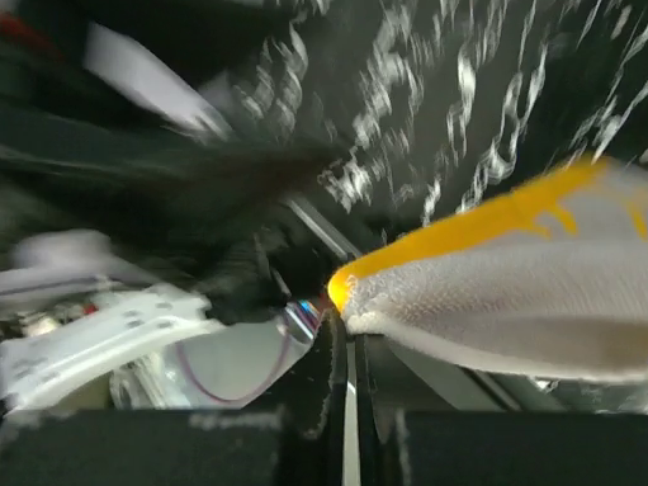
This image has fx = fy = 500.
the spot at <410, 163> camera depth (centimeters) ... 46.7
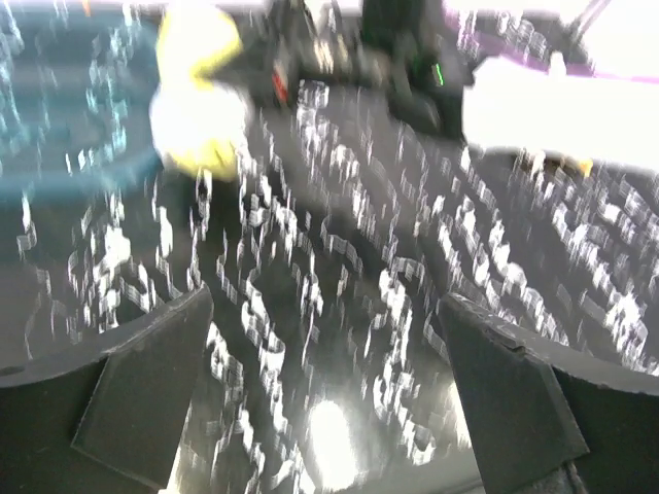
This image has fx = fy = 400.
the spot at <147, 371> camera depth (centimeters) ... 9.8
